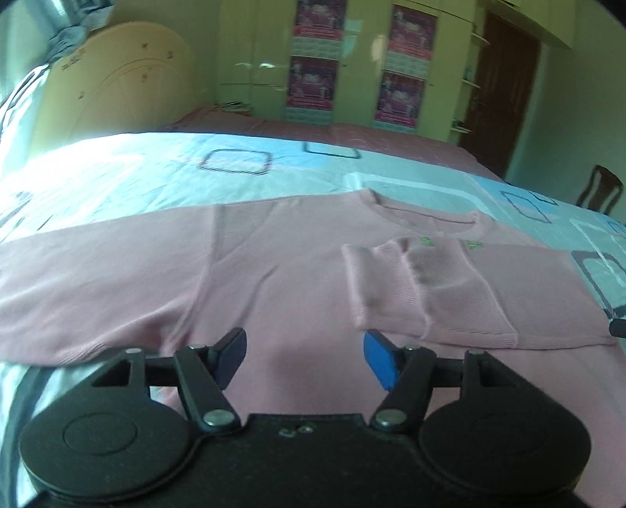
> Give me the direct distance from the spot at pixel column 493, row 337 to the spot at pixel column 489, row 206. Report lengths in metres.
around 0.307 metres
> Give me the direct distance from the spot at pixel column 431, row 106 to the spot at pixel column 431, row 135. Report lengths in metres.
around 0.275 metres
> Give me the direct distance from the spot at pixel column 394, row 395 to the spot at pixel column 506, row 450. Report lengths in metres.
around 0.034 metres
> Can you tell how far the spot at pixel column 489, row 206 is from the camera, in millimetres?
around 408 millimetres
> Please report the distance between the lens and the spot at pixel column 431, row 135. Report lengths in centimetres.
around 226.0 centimetres
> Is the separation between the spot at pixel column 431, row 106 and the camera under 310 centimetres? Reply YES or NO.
YES
